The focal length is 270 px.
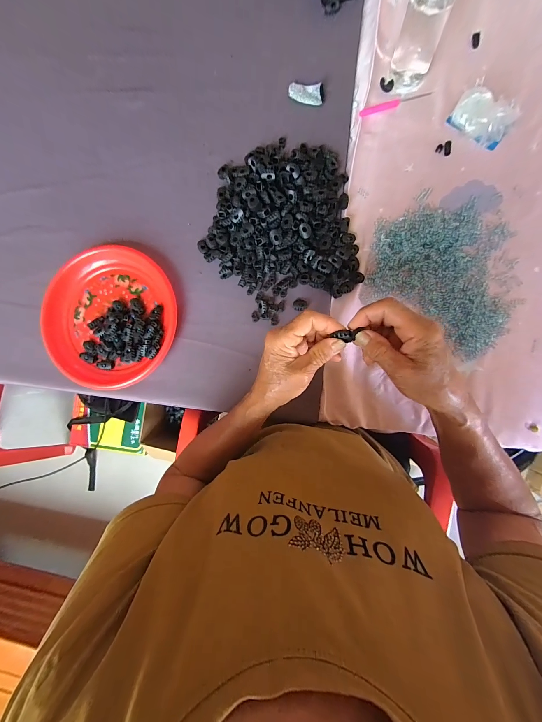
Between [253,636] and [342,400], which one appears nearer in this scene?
[253,636]

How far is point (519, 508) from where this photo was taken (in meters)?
0.291

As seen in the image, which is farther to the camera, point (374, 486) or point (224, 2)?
point (224, 2)

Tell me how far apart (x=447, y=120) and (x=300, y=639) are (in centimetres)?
64.6

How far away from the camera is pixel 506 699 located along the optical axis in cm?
14.6

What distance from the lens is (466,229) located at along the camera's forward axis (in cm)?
39.7

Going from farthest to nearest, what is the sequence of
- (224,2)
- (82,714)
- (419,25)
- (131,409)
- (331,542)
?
(131,409)
(224,2)
(419,25)
(331,542)
(82,714)

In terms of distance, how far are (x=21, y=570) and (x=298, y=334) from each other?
4.309 ft

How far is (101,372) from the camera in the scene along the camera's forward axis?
0.426 m

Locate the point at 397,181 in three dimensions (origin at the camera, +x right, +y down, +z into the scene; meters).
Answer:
(0.198, -0.282, 0.422)

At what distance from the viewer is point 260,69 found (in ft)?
1.538

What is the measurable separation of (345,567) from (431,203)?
1.604 ft

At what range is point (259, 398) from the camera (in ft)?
0.920

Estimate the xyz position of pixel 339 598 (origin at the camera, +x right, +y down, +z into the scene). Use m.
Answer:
(0.042, 0.148, 0.168)

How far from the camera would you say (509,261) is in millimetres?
401

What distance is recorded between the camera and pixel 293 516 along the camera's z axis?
223mm

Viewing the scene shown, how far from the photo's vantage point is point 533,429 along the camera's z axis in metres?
0.394

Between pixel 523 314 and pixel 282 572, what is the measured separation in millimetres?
475

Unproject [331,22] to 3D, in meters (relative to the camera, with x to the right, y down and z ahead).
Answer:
(0.100, -0.565, 0.448)

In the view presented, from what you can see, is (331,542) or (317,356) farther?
(317,356)

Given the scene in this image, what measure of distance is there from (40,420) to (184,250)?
127.7cm

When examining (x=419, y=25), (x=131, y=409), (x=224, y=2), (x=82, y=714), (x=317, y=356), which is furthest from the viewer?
(x=131, y=409)

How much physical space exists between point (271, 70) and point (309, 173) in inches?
9.32
